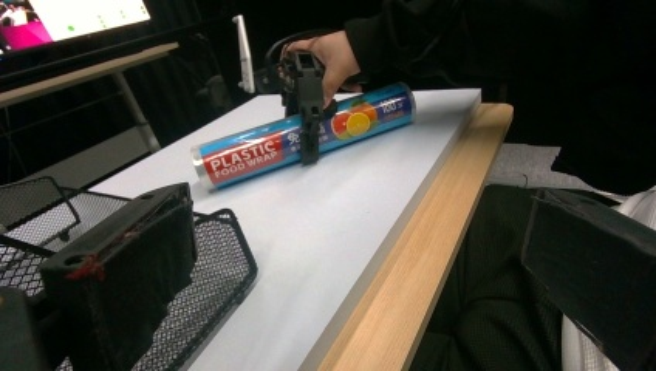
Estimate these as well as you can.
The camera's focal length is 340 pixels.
Need the camera-distance difference: the spot at [420, 105] minus the roll located at [246, 153]. Answer: 121 millimetres.
Need the camera-distance difference: the spot at [345, 108] minus the spot at [540, 260]. Answer: 362 millimetres.
Need the camera-distance difference: the spot at [406, 88] minus the spot at [321, 320]. Answer: 227 millimetres.
